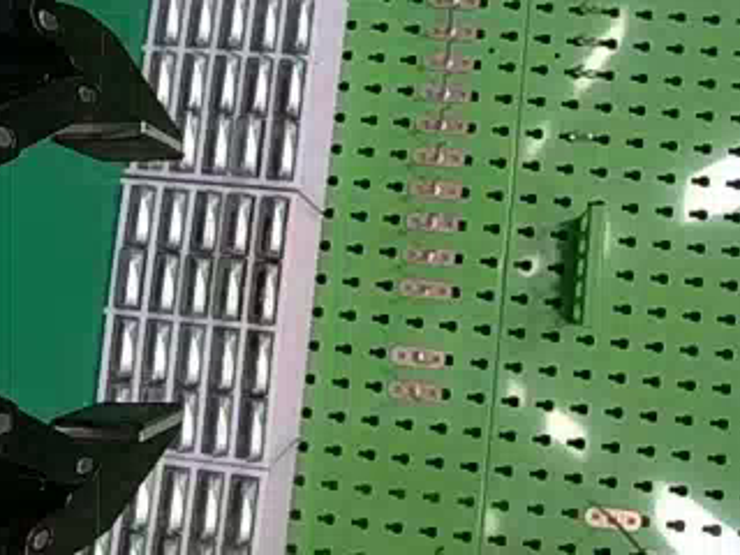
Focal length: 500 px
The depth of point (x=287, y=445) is 68.4 centimetres.
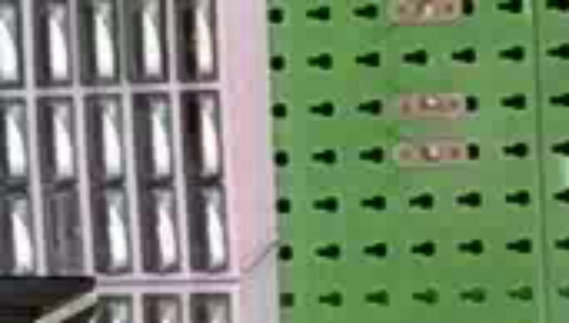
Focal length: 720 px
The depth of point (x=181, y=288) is 64.3 centimetres.
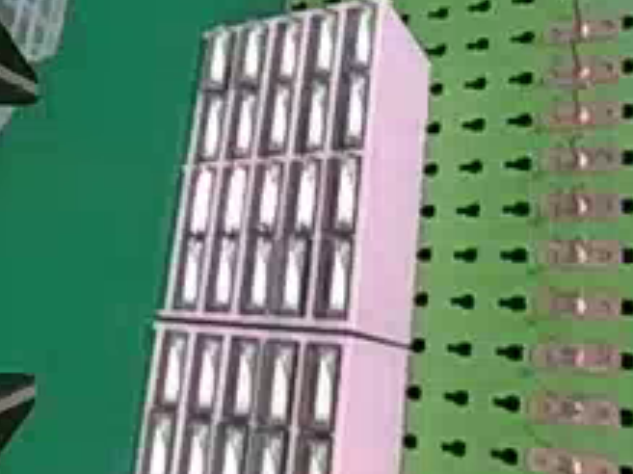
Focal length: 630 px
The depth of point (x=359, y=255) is 56.2 centimetres.
